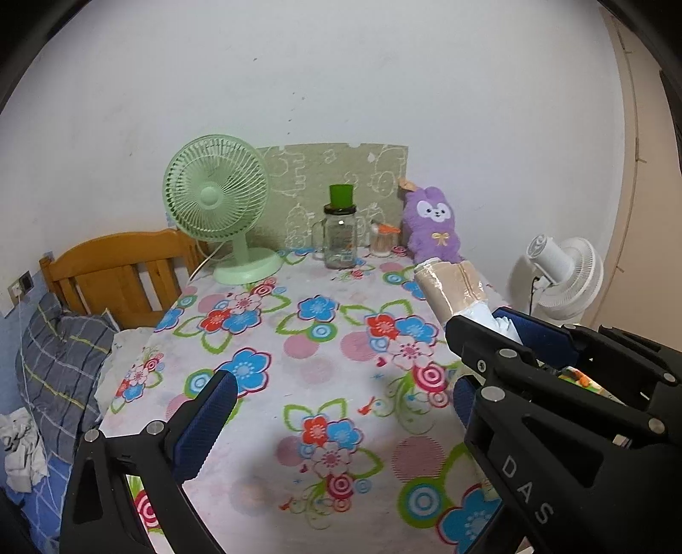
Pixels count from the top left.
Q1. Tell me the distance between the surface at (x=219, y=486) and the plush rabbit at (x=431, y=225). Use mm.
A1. 626 millimetres

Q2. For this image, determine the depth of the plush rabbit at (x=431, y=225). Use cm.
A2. 58.0 centimetres

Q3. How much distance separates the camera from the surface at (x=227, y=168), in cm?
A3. 38.2 centimetres

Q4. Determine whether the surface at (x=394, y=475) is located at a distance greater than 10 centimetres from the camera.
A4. yes

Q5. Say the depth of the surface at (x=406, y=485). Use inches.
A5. 8.2 inches

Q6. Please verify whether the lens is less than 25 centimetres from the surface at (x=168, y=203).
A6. no

